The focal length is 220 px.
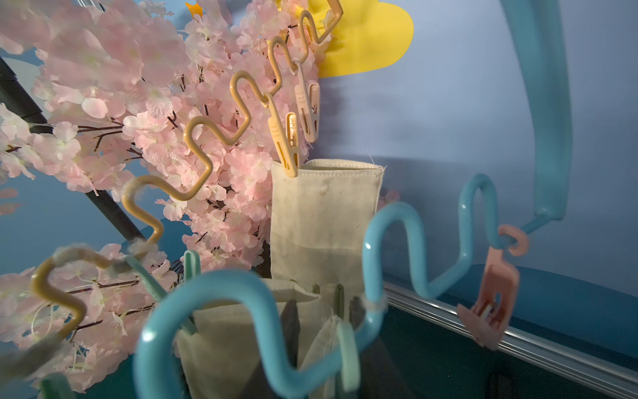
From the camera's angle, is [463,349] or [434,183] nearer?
[434,183]

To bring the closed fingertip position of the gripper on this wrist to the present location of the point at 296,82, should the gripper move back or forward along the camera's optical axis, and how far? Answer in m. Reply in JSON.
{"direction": "forward", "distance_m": 0.198}

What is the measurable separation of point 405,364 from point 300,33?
0.575 m

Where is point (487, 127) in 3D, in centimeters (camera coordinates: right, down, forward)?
(20.2, -6.8, 26.8)

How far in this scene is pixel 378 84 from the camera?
306 millimetres

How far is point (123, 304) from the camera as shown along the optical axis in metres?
0.290

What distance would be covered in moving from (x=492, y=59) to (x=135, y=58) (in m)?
0.333

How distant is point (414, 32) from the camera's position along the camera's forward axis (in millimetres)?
256

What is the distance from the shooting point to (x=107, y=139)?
0.297 m

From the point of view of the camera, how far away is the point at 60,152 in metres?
0.257

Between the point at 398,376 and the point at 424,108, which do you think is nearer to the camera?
the point at 398,376

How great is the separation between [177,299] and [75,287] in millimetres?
343

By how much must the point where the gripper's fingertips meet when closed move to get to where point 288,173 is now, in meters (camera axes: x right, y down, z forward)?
(-0.030, -0.065, 0.123)

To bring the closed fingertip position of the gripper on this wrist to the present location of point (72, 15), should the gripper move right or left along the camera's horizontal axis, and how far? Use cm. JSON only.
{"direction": "left", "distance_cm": 16.2}

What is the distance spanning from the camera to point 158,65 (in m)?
0.194

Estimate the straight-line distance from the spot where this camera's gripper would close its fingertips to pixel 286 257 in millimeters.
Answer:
153

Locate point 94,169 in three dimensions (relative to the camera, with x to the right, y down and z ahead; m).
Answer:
(-0.283, -0.022, 0.281)

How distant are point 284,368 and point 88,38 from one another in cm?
22.5

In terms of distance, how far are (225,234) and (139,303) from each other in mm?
137

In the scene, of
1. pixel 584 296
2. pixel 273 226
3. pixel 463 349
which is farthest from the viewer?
pixel 463 349

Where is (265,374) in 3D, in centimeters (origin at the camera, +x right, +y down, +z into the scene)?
(-1.5, 4.9, 6.3)

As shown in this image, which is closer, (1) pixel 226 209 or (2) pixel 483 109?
(2) pixel 483 109

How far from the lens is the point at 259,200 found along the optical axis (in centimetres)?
31.8

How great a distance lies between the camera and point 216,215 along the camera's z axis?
1.109 ft

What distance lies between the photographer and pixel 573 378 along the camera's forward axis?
345 millimetres

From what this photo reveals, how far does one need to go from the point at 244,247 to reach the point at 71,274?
0.678ft

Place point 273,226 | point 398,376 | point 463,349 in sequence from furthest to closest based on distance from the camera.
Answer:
point 463,349 > point 273,226 > point 398,376
